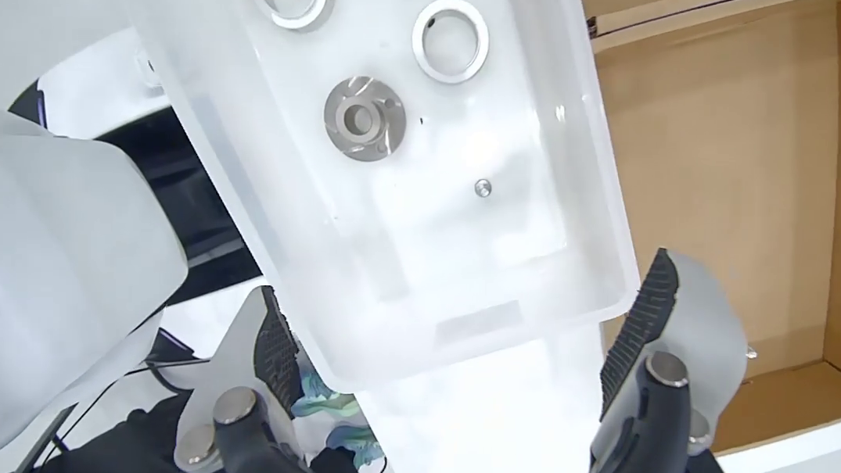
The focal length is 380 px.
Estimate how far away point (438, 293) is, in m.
0.32
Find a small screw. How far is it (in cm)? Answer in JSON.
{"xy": [480, 186], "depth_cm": 28.3}
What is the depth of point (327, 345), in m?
0.23
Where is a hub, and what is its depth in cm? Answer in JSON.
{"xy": [364, 120], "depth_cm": 25.2}
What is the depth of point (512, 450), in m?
0.38
